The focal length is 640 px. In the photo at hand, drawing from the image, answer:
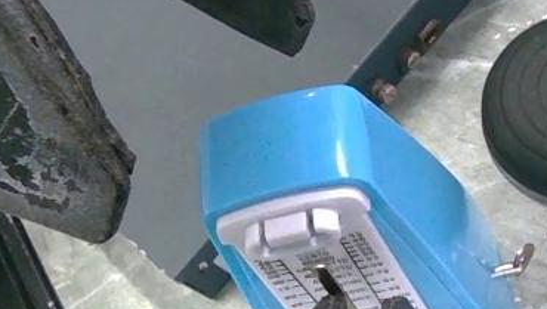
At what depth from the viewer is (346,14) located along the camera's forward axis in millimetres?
354

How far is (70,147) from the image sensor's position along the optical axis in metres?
0.09

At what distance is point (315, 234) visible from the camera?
13.3cm

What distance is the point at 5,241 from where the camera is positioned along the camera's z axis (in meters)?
0.42

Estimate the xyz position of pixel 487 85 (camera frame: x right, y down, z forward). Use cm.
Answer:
(11.5, -3.8, 33.9)

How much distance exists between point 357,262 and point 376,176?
23mm

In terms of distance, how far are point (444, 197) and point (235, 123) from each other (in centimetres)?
7.1

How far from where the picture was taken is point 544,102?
1.030 feet

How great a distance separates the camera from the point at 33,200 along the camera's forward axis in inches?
3.62

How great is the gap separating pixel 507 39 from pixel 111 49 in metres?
0.23

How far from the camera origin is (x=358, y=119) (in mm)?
141

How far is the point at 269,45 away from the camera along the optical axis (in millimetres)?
170

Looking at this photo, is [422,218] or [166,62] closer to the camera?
[422,218]

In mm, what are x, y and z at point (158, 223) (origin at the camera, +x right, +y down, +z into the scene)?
(-56, 36, 336)

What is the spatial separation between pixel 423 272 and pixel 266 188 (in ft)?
0.16

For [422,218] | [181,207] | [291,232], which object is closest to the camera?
[291,232]

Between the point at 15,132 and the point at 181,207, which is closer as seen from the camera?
the point at 15,132
